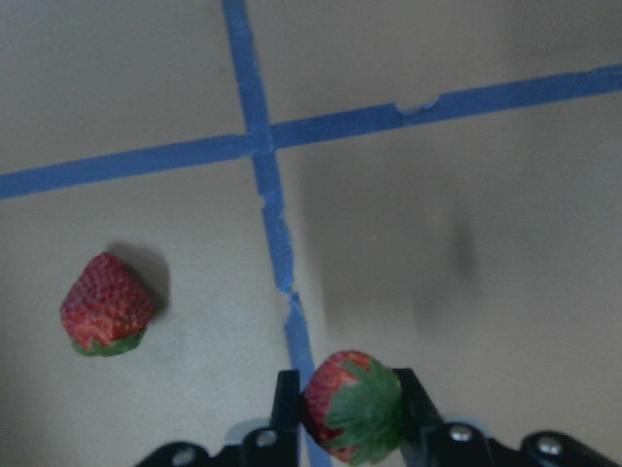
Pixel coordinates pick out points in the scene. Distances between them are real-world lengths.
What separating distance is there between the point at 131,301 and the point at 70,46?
0.335ft

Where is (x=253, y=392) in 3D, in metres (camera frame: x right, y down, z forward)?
(-0.026, 0.068, 0.195)

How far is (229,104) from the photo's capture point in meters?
0.176

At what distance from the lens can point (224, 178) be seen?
0.181 metres

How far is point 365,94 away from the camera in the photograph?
173 mm

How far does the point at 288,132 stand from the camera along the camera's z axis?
17.6 centimetres

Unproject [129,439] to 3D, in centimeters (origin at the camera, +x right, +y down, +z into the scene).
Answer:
(-8.2, 9.1, 20.2)

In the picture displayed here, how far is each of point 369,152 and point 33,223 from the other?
5.59 inches

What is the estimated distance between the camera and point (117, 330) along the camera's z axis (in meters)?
0.166

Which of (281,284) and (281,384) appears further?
(281,284)

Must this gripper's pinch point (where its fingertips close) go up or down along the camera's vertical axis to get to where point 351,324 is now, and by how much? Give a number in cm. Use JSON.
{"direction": "up", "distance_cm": 2.1}

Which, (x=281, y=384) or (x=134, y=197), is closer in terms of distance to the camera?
(x=281, y=384)

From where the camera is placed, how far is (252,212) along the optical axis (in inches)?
7.17

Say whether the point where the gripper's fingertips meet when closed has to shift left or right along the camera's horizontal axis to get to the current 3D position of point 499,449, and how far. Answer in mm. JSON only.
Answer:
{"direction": "right", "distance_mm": 35}

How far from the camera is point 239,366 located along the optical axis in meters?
0.193

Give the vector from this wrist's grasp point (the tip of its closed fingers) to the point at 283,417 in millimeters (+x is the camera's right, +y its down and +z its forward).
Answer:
(-20, -7, -36)

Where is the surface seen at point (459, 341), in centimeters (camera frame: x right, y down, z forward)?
(6.1, 4.4, 18.7)

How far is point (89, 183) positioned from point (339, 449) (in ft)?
0.458

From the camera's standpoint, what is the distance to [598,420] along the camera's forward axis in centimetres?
18.9

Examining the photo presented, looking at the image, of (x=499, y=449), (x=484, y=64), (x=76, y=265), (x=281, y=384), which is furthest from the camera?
(x=76, y=265)

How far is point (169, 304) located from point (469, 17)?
16.3 cm

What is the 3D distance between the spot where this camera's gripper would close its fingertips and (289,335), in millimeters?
40

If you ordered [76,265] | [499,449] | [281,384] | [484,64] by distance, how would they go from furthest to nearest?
[76,265] > [484,64] > [281,384] > [499,449]

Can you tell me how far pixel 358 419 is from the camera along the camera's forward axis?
12.8 centimetres

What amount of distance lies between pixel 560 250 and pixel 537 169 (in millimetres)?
34

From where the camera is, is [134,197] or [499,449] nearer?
[499,449]

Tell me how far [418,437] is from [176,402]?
0.119 m
